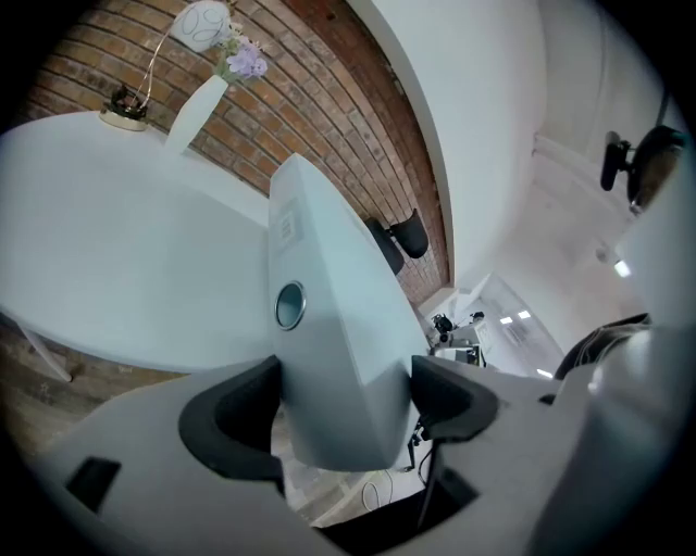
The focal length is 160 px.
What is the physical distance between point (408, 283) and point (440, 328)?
1061 millimetres

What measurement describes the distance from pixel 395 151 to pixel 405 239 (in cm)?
44.3

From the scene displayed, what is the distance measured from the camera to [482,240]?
63.28 inches

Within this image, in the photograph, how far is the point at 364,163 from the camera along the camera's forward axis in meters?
0.639

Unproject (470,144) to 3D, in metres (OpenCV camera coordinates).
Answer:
(0.638, -0.705, 0.599)

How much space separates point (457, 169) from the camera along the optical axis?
0.693 meters

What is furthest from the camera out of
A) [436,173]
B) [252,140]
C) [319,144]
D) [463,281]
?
[463,281]

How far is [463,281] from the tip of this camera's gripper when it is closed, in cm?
298.5

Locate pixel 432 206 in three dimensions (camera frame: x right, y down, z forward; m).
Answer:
(0.588, -0.509, 1.031)

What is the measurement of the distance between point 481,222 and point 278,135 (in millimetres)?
1705

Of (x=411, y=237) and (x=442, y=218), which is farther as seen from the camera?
(x=442, y=218)

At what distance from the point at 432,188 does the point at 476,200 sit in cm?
43.9

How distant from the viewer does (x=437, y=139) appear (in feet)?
1.751

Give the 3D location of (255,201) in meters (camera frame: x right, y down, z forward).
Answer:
(-0.308, -0.257, 0.471)

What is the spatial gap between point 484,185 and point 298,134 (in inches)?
49.17

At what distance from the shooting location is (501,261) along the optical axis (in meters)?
2.188

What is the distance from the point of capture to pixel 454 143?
0.567m

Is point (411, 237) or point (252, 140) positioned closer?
point (252, 140)

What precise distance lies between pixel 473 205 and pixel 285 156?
129.2 centimetres

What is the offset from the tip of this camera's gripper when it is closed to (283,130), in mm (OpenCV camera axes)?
(-229, -557, 313)

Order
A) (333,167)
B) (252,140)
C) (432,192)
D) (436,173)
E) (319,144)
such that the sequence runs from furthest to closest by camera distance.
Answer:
(432,192)
(436,173)
(333,167)
(319,144)
(252,140)

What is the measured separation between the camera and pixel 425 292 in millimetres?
2286

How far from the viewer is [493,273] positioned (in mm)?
2266

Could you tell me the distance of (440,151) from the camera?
1.909ft

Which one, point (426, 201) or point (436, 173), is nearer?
point (436, 173)

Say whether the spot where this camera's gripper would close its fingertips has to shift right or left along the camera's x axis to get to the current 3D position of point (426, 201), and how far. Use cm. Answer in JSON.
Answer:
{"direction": "right", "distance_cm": 51.1}
